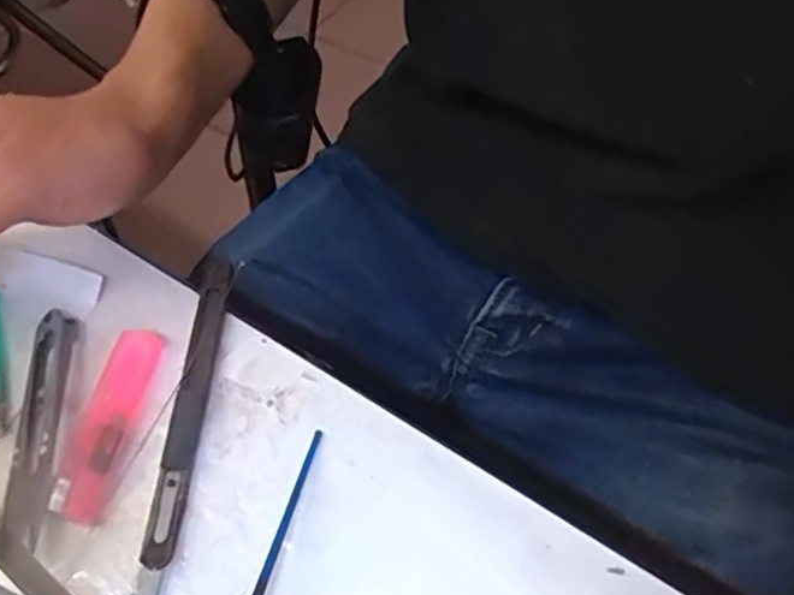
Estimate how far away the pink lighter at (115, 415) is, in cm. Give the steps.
Edges: (144, 329), (70, 522)
Physical size ~ 7.9 cm
Apparent size = sqrt((144 - 70)**2 + (522 - 329)**2) = 207 px
Focal length ~ 770 px
Depth = focal length * physical size / apparent size = 770 * 7.9 / 207 = 29.4 cm
